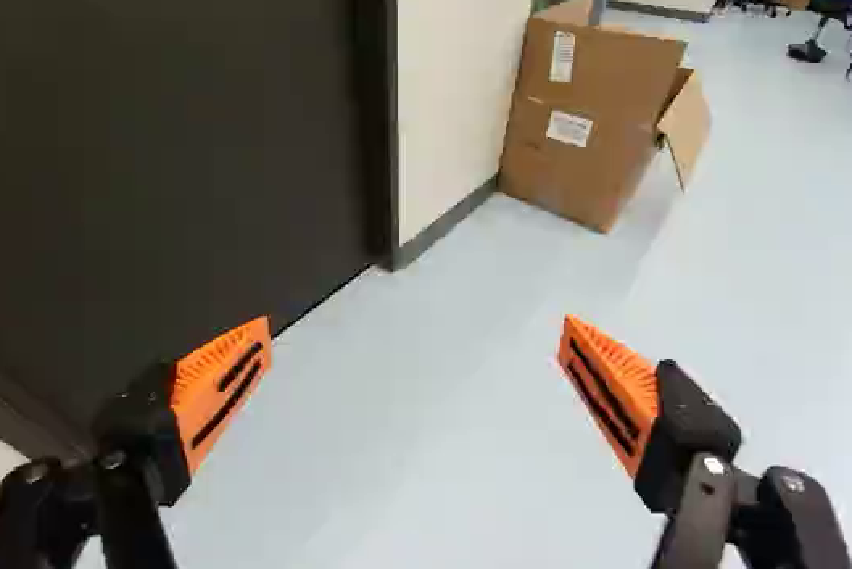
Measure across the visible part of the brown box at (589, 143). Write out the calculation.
Physical size ≈ 68.3 cm
Edge pixels: (560, 215), (636, 30)
Size in pixels = √((636 − 560)² + (215 − 30)²) = 200 px
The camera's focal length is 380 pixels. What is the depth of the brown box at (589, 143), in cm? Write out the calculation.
Distance from the camera = focal length × physical size ÷ size in pixels = 380 × 68.3 ÷ 200 = 129.8 cm
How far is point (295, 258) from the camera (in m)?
1.034
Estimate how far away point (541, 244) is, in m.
1.423
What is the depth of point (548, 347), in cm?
107.7
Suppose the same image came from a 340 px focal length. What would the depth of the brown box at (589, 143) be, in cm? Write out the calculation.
Distance from the camera = focal length × physical size ÷ size in pixels = 340 × 68.3 ÷ 200 = 116.1 cm
